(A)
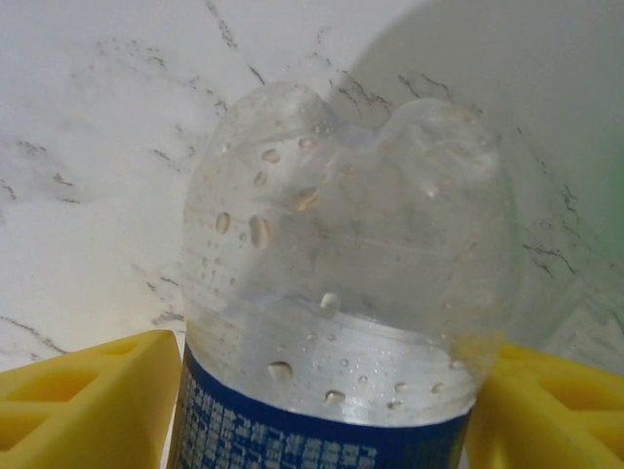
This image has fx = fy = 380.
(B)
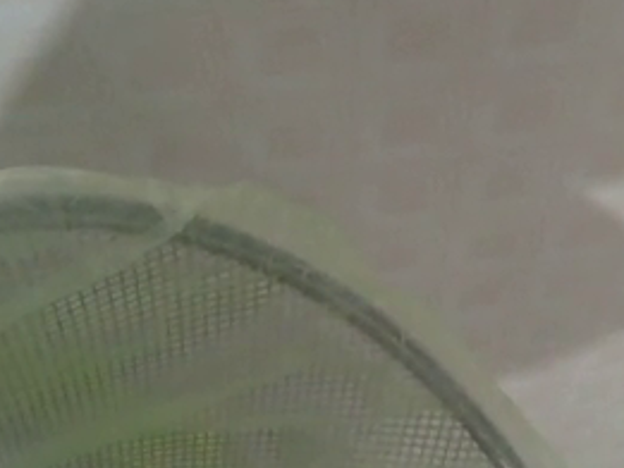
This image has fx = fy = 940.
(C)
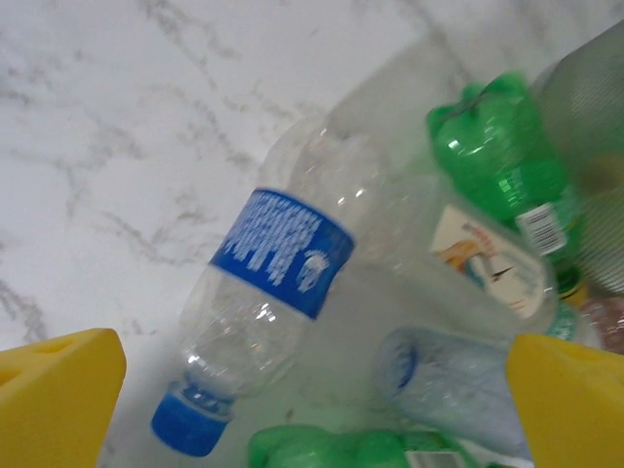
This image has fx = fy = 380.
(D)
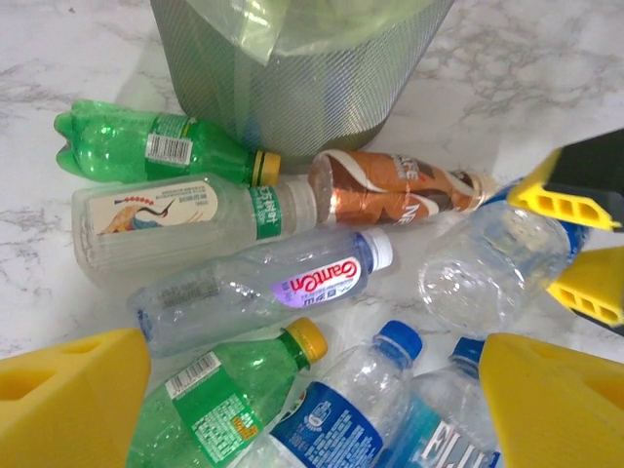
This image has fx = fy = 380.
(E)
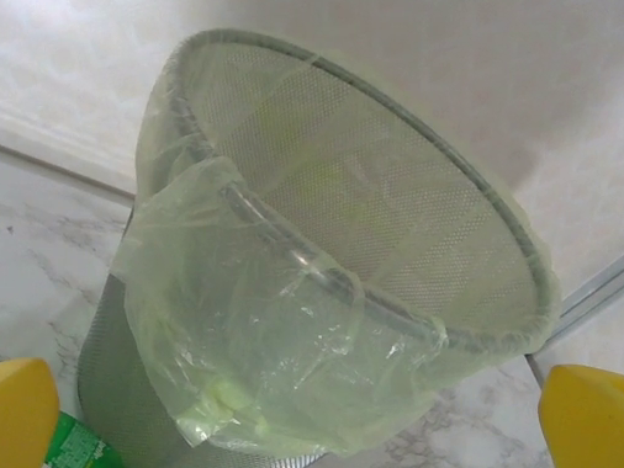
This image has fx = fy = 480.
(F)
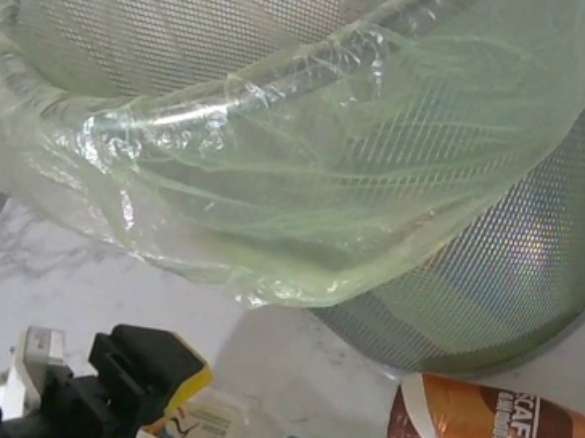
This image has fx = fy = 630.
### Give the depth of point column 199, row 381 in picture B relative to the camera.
Looks like 27.0cm.

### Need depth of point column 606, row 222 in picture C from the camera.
Roughly 23.3cm.

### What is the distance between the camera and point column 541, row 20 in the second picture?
Somewhere near 34.6cm.

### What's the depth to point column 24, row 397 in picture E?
8.3cm or so.

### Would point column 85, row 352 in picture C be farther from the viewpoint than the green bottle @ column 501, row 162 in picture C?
No

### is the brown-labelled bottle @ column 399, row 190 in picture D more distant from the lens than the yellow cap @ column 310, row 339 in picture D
Yes

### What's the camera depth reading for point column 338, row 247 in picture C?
About 16.7cm.

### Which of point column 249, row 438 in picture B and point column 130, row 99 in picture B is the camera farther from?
Point column 130, row 99 in picture B is further away.

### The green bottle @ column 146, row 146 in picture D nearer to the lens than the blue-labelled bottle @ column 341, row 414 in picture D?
No

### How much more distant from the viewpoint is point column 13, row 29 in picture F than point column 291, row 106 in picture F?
It's 9.6cm deeper.

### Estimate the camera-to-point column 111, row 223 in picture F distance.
22.9cm from the camera.

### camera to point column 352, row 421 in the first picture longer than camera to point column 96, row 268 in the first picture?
No

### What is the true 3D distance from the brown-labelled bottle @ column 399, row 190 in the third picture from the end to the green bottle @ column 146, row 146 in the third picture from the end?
About 18.8cm, straight-line.

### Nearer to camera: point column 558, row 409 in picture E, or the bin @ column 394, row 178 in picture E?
That's point column 558, row 409 in picture E.

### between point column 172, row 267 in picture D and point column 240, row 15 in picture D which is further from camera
Point column 172, row 267 in picture D, it's more distant.

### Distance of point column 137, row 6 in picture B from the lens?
It's roughly 33.0cm from the lens.

